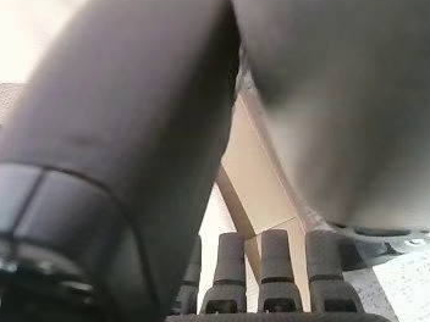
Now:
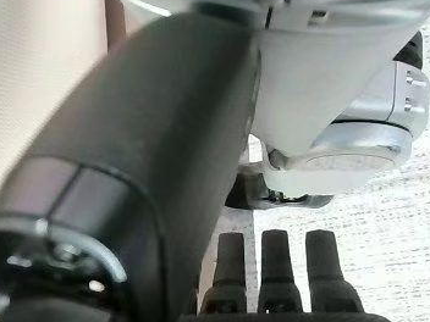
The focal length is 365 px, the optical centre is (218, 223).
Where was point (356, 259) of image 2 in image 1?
out of view
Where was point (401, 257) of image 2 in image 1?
out of view
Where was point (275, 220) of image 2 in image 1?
[399, 268]
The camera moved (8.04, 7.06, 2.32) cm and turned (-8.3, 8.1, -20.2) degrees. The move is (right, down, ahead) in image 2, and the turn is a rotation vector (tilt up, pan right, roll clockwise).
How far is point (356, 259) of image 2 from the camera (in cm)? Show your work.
Match in image 1: out of view, so can't triangulate
Depth ~ 57.3 cm
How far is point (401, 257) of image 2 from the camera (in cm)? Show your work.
Match in image 1: out of view, so can't triangulate
Depth ~ 55.7 cm
